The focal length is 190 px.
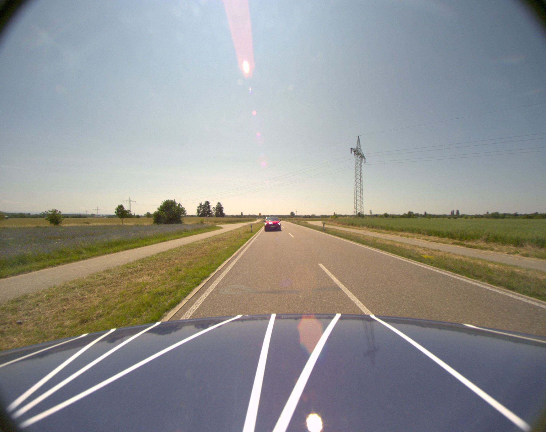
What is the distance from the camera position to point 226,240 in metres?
13.8

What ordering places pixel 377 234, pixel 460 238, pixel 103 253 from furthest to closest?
1. pixel 377 234
2. pixel 460 238
3. pixel 103 253

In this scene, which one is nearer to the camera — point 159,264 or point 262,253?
point 159,264

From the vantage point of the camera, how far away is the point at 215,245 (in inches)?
461

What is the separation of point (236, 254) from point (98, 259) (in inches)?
255

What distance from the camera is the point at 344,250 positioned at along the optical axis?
884 centimetres

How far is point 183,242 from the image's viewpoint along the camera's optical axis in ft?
47.3

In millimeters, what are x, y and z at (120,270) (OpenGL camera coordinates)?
(-5266, -1790, -6584)

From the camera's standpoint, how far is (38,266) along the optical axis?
23.1ft

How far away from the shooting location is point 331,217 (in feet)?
193

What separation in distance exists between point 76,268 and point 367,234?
1933cm

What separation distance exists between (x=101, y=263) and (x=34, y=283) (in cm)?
231

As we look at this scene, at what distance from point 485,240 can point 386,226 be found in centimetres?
931

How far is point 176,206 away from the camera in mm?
49739

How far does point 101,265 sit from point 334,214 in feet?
192

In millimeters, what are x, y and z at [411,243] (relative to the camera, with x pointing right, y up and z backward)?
(8570, -1592, -11963)

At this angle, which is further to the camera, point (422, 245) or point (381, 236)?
point (381, 236)

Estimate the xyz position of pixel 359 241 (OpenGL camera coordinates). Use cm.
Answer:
(518, -143, -1164)

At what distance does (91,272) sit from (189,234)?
13521 millimetres

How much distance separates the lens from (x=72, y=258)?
8.40m

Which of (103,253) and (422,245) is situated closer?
(103,253)

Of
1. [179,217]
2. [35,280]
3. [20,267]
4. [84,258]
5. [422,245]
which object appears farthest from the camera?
[179,217]

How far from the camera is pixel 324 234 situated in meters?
16.2
